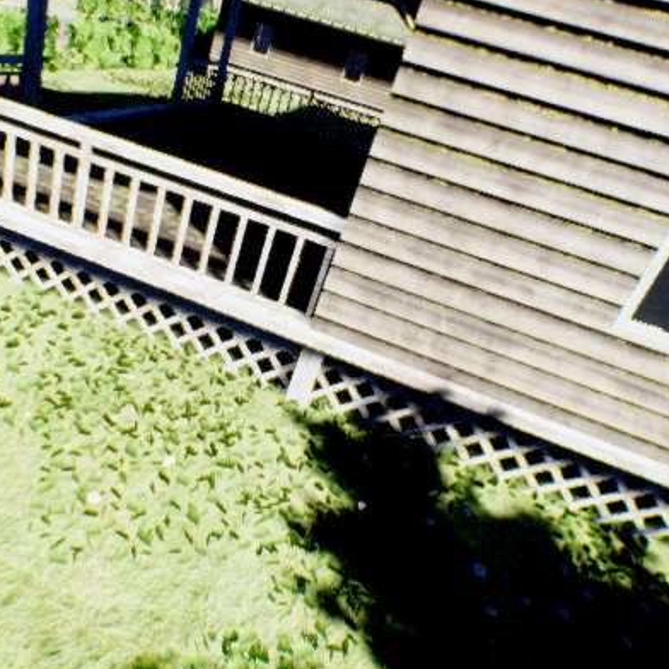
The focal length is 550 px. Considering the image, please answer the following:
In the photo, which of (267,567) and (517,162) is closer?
(267,567)

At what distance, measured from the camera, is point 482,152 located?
3.94 meters

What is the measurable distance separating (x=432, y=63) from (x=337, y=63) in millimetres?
25517

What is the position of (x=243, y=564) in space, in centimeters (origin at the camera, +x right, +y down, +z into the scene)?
(-60, 143, 360)

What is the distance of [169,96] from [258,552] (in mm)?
17478

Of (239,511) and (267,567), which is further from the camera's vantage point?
(239,511)

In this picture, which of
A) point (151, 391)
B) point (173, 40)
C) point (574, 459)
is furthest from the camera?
point (173, 40)

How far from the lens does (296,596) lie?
3.56 meters

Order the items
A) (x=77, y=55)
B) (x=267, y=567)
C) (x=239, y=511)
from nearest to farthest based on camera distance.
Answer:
(x=267, y=567) < (x=239, y=511) < (x=77, y=55)

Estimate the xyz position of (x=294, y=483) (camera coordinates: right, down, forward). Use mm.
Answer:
(-335, 1104, 4281)

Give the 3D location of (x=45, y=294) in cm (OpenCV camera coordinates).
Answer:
(-294, -40, 519)

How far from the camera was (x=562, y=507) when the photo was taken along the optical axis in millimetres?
5228

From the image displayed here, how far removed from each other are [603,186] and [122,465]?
3869 mm

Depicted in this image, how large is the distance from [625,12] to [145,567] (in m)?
4.49

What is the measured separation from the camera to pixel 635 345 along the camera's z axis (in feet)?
14.5

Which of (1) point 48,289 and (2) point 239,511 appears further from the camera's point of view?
(1) point 48,289

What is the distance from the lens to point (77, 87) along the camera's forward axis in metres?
16.4

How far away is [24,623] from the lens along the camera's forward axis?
283 cm

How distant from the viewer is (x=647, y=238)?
4044 mm

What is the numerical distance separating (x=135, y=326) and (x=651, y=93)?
459cm

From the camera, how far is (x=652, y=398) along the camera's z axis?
4571 millimetres

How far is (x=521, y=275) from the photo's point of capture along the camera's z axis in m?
4.30

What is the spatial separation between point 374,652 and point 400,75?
368 centimetres
